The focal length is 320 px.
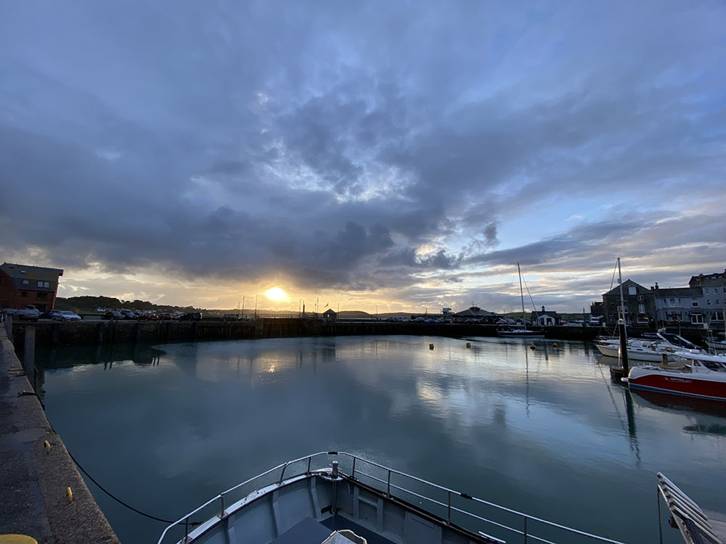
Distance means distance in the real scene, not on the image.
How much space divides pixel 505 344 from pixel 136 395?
6413 centimetres

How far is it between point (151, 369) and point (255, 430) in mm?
22426

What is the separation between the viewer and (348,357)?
1793 inches

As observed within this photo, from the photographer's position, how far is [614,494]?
12.1m

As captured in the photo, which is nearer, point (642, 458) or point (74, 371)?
point (642, 458)

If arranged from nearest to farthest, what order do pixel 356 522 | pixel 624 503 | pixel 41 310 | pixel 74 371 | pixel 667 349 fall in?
pixel 356 522
pixel 624 503
pixel 74 371
pixel 667 349
pixel 41 310

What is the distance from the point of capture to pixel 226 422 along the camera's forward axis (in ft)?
60.8

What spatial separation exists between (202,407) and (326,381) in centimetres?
1161

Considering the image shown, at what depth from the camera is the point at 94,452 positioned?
14172 millimetres

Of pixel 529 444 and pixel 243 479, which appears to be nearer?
pixel 243 479

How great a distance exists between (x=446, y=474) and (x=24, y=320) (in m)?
62.6

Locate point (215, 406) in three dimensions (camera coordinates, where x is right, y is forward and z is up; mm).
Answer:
(-9982, 21484, -9099)

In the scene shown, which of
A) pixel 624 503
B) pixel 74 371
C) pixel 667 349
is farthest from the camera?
pixel 667 349

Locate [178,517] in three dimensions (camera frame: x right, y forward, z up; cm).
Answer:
(-585, 1007, -778)

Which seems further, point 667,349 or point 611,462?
point 667,349

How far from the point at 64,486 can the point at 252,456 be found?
10057 millimetres

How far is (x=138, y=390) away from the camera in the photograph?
81.4 feet

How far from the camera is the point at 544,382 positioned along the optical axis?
3172 cm

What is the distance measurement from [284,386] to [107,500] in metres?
17.5

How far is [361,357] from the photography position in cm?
4569

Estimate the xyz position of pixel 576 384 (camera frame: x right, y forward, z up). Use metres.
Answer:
(20.76, 30.98, -11.00)

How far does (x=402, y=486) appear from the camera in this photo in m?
12.1

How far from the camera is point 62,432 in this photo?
16312 mm
